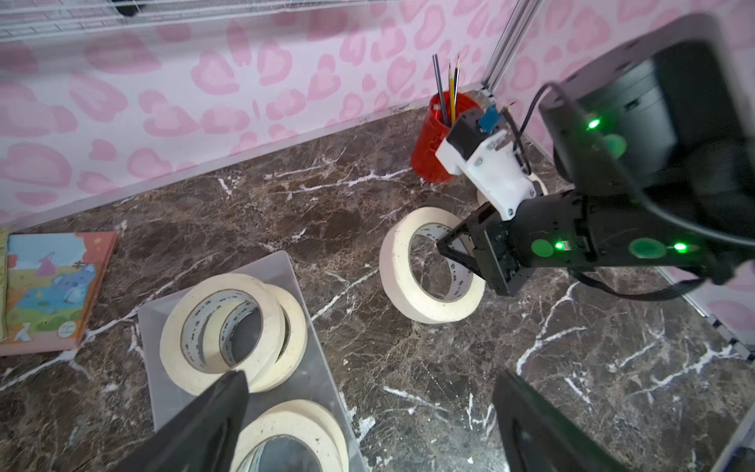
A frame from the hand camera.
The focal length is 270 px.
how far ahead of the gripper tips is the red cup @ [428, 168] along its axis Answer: It's 422 mm.
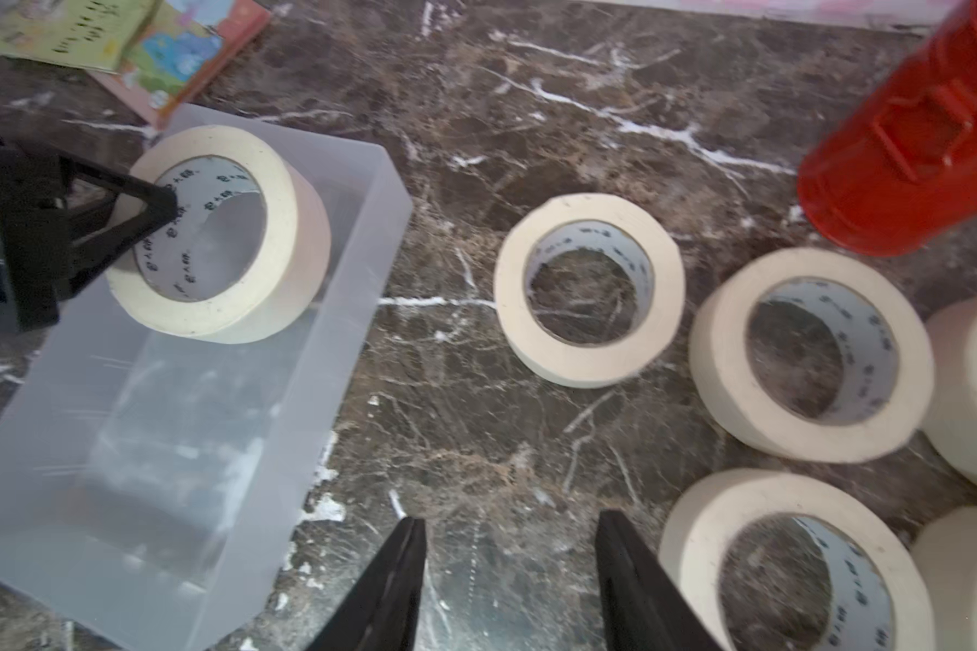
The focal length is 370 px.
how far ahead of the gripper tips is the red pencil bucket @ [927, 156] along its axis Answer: It's 143 mm.
